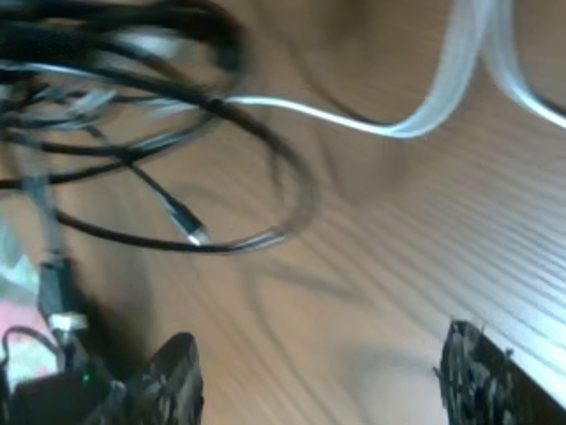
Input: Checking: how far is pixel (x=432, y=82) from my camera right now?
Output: about 23.7 centimetres
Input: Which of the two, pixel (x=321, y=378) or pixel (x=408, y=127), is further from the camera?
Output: pixel (x=321, y=378)
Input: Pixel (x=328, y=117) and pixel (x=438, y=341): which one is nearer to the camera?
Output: pixel (x=438, y=341)
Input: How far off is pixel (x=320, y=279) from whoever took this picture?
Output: about 30.7 centimetres
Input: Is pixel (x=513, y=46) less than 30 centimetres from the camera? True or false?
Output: true
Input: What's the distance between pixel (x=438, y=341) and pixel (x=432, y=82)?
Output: about 11.1 centimetres
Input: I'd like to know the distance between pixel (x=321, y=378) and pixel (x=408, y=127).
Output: about 14.5 centimetres
